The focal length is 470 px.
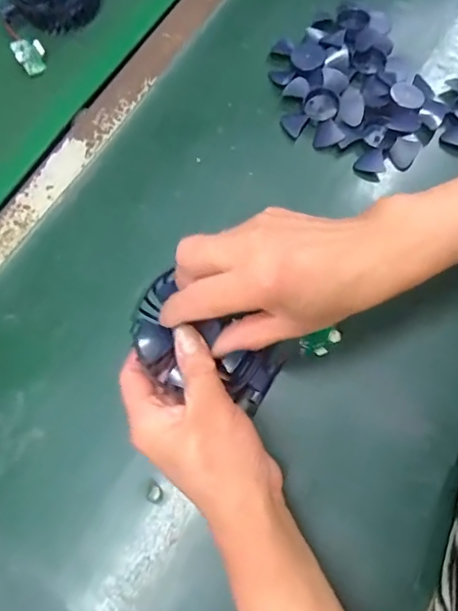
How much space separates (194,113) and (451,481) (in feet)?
1.186

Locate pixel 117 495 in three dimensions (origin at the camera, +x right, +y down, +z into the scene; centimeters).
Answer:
(-7.9, 13.5, 34.1)

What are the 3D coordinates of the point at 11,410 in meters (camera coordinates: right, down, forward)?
(-0.163, 0.078, 0.358)

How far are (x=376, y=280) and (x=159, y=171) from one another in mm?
231

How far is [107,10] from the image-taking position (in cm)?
46.5

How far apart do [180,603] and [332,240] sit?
26.0cm

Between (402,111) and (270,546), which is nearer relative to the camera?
(270,546)

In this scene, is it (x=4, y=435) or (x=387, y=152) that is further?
(x=387, y=152)

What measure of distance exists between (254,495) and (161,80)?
363mm

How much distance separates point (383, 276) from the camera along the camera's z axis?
257 millimetres

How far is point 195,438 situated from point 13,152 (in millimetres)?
399

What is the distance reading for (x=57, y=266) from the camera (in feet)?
1.231

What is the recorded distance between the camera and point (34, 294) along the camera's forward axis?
374 mm

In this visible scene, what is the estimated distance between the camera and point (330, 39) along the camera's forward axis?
1.379ft

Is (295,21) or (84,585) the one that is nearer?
(84,585)

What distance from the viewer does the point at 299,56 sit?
0.423 metres

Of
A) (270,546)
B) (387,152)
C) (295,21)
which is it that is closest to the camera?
(270,546)

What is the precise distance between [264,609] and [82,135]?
1.272 ft

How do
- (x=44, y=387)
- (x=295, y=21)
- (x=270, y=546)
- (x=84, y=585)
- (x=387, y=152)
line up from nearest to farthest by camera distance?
1. (x=270, y=546)
2. (x=84, y=585)
3. (x=44, y=387)
4. (x=387, y=152)
5. (x=295, y=21)

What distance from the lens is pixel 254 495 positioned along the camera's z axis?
0.264m

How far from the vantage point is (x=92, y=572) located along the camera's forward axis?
0.330 metres

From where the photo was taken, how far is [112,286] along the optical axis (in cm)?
37.1

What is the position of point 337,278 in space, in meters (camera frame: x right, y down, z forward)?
(0.059, -0.015, 0.251)
